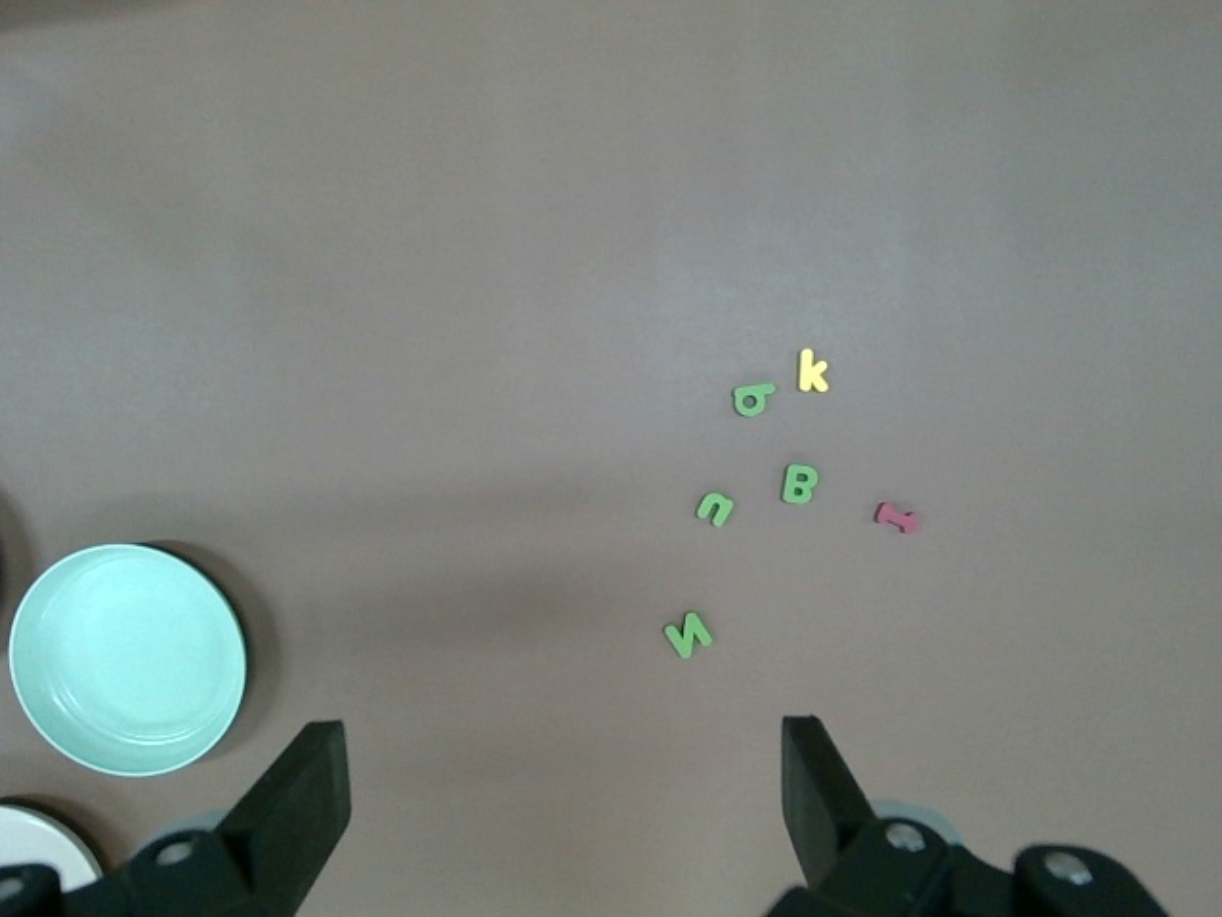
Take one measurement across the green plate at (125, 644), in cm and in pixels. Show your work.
Real size ≈ 19.6 cm
Edge pixels: (127, 545), (127, 774)
Apparent size = 774 − 545 = 229 px
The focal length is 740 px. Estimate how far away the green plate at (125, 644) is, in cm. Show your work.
Depth = focal length × real size ÷ apparent size = 740 × 19.6 ÷ 229 = 63.3 cm
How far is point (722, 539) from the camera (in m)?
0.610
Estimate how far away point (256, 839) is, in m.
0.113
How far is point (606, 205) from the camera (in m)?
0.587
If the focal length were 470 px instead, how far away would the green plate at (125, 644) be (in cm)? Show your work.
Depth = focal length × real size ÷ apparent size = 470 × 19.6 ÷ 229 = 40.2 cm
